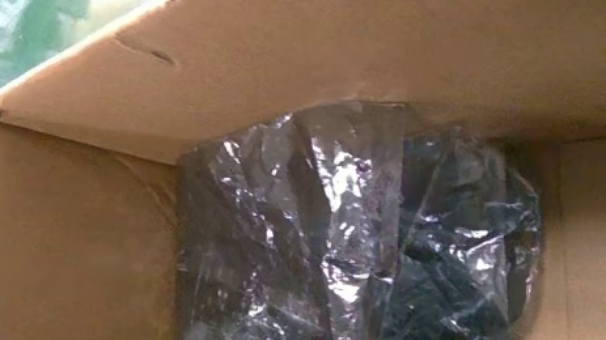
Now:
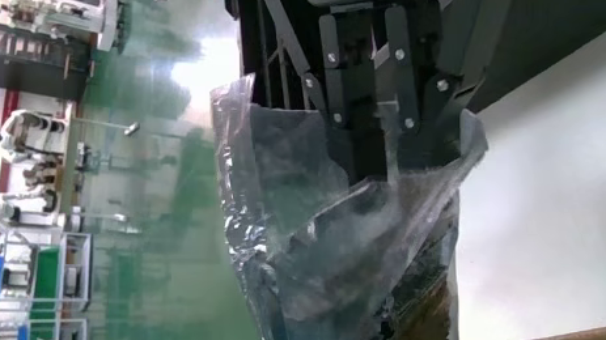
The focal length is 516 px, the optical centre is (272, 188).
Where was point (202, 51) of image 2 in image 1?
out of view
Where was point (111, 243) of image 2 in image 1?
out of view
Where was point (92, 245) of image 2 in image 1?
out of view
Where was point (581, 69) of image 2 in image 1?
out of view
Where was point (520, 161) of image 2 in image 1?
out of view
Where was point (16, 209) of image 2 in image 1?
out of view
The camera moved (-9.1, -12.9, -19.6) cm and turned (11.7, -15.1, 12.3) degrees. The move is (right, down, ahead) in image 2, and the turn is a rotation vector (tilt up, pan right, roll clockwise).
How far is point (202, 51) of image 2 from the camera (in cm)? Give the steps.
Match in image 1: out of view, so can't triangulate
Depth by eye ~ 370.4 cm
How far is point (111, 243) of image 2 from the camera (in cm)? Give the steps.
Match in image 1: out of view, so can't triangulate
Depth by eye ~ 562.6 cm
